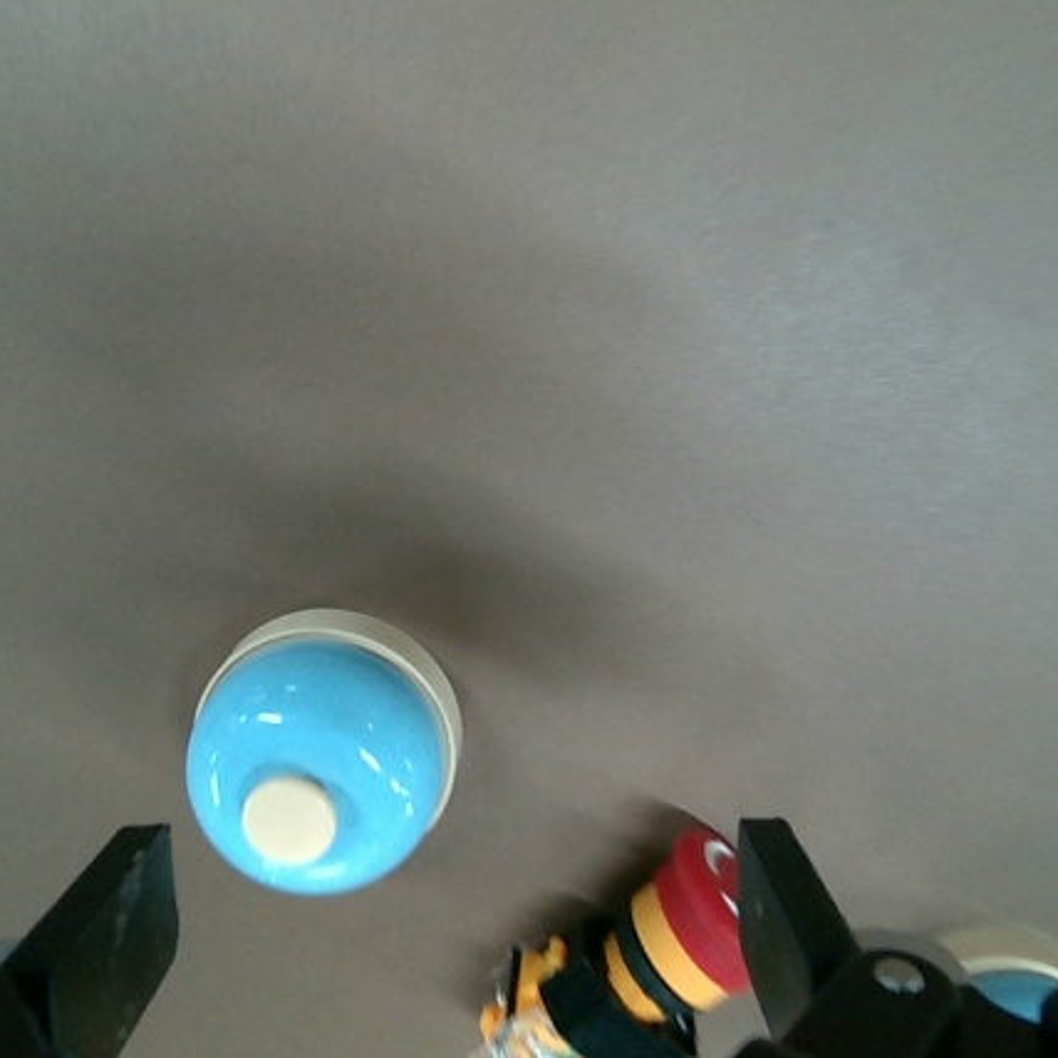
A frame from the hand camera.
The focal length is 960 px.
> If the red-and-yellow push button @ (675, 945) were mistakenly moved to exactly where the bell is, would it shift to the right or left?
left
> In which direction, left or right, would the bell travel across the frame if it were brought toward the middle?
right
